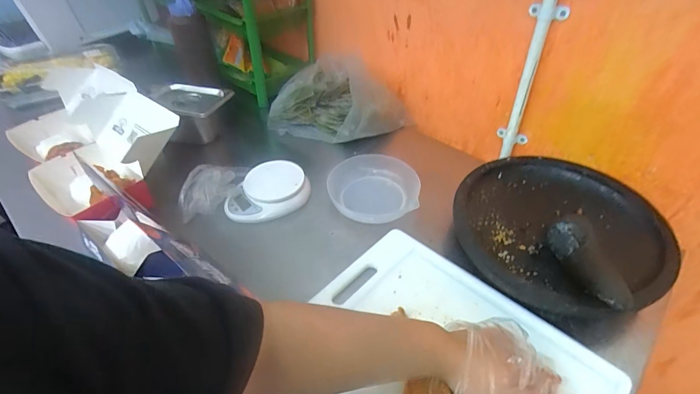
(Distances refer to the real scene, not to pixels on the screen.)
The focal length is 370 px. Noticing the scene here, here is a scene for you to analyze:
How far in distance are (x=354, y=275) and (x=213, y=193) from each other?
29.0 centimetres

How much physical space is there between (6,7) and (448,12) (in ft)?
4.122

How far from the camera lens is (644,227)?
1.769 feet

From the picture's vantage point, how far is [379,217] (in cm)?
61.6

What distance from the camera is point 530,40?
24.68 inches

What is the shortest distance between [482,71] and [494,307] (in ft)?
1.546

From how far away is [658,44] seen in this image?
0.517 meters

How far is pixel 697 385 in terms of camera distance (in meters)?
0.747

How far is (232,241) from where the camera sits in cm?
62.3

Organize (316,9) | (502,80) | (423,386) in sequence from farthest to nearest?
1. (316,9)
2. (502,80)
3. (423,386)

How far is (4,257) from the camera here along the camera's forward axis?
0.611 ft

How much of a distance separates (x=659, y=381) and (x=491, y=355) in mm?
744

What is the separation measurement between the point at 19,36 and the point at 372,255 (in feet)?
4.276

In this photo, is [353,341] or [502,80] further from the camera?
[502,80]

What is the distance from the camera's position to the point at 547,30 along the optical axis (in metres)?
0.594

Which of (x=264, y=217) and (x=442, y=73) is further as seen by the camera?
(x=442, y=73)

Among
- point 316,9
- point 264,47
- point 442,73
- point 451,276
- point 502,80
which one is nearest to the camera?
point 451,276

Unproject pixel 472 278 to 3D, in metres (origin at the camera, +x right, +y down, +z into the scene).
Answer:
(0.175, 0.117, 0.527)

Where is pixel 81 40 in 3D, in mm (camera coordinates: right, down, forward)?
(-807, -470, 1106)

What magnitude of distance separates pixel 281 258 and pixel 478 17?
560 mm

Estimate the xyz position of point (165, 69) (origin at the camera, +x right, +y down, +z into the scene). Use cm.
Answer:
(-52.6, -36.2, 104.9)

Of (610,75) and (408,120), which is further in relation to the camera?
(408,120)

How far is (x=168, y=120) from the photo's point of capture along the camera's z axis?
65.2cm
